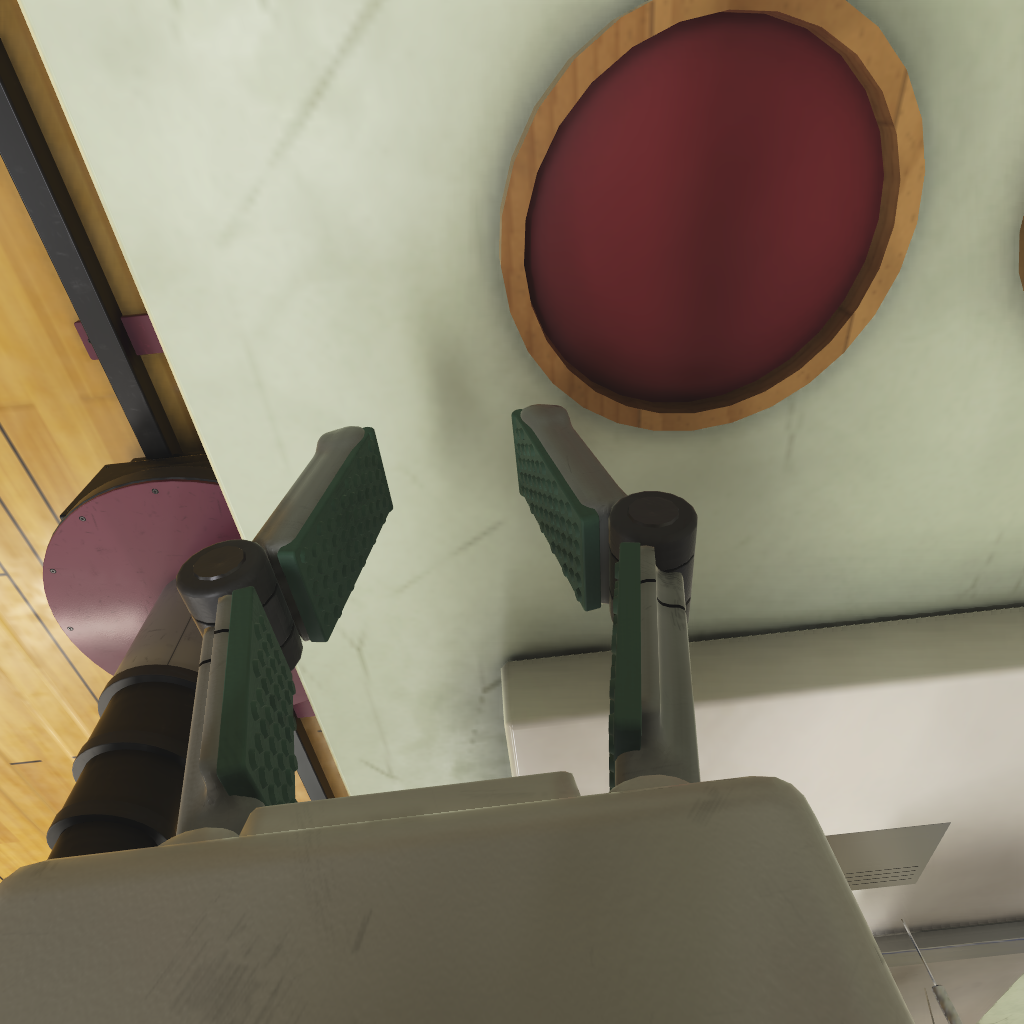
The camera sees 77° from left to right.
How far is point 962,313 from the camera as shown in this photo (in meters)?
0.226

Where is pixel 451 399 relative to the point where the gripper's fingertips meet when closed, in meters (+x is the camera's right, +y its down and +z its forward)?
(-0.007, -0.033, 0.076)

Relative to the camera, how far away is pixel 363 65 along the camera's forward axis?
175mm

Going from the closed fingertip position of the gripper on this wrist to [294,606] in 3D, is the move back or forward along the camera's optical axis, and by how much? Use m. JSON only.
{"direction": "back", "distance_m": 0.030}

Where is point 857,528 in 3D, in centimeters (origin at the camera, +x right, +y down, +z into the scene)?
(15.1, 0.7, 28.0)

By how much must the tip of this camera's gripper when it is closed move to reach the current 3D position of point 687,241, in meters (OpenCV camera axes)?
(0.071, -0.078, 0.046)

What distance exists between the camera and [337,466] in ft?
0.467

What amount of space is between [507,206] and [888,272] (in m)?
0.123

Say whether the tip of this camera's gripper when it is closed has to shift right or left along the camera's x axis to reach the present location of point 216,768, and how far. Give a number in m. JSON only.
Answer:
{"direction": "left", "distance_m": 0.023}

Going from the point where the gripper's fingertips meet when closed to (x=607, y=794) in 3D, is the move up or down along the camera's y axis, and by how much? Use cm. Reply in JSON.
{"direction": "down", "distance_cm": 3.5}

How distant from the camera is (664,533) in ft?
0.364

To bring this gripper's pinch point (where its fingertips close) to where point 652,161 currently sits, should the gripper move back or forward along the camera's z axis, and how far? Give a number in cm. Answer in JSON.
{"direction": "forward", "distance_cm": 3.3}

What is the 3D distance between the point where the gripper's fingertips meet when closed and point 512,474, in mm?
97

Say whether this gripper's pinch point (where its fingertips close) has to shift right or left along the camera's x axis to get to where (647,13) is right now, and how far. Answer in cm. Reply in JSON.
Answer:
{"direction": "right", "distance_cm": 5.0}

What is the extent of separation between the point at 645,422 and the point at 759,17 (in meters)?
0.117

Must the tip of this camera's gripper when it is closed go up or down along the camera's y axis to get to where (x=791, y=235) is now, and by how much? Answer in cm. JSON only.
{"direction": "up", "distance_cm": 8.0}

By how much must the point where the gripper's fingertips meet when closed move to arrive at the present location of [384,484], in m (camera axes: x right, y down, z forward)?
(-0.017, 0.001, 0.007)

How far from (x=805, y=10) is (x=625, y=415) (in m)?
0.119

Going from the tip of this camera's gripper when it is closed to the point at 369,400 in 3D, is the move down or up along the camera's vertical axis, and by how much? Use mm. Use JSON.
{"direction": "up", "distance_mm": 32}

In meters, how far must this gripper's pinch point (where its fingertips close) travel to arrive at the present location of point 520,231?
0.084
